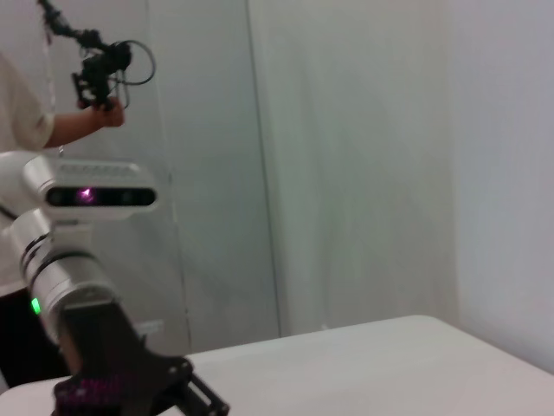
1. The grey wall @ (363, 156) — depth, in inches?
43.3 in
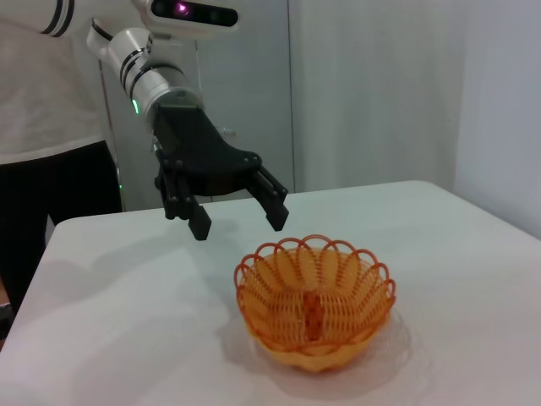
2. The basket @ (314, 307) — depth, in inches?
18.7 in
